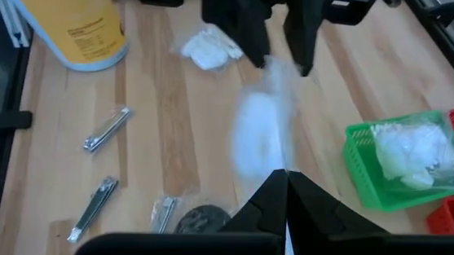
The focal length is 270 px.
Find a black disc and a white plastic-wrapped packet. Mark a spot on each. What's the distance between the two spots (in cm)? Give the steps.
Black disc: pixel (207, 217), depth ≈ 32.0 cm
White plastic-wrapped packet: pixel (209, 47), depth ≈ 44.2 cm
Gap in the image plane ≈ 24.7 cm
Depth gap = 44.2 - 32.0 = 12.2 cm
Distance = sqrt(gap in the image plane^2 + depth gap^2) = sqrt(24.7^2 + 12.2^2) = 27.5 cm
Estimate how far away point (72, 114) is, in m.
0.38
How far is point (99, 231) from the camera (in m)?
0.31
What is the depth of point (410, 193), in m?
0.35
